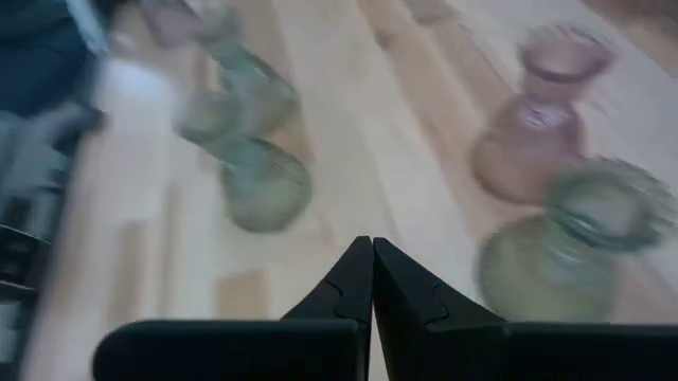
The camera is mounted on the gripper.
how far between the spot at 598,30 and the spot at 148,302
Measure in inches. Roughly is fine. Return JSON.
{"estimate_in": 16}

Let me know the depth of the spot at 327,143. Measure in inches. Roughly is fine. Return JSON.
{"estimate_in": 11}

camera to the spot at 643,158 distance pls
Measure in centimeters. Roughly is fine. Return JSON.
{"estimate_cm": 22}

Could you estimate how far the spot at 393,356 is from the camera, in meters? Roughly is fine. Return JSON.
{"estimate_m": 0.07}

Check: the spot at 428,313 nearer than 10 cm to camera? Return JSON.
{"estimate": true}

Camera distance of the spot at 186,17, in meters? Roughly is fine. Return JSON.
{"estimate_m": 0.42}

